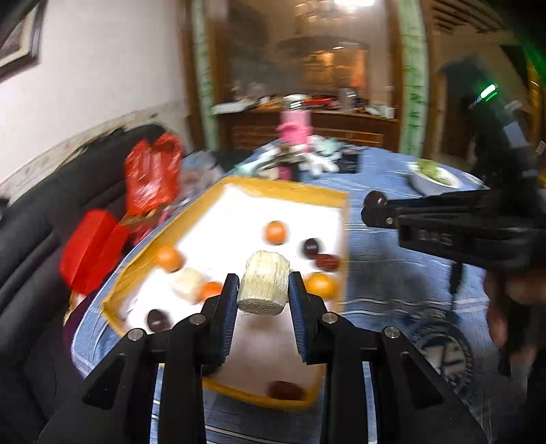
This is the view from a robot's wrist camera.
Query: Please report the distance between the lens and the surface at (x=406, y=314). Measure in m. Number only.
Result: 0.178
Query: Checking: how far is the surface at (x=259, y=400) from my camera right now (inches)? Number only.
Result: 4.1
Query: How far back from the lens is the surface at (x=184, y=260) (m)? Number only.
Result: 0.270
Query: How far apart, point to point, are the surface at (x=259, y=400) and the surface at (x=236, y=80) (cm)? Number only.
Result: 173.7
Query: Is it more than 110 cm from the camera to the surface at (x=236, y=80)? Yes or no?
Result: yes
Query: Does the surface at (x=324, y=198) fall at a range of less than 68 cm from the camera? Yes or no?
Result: yes
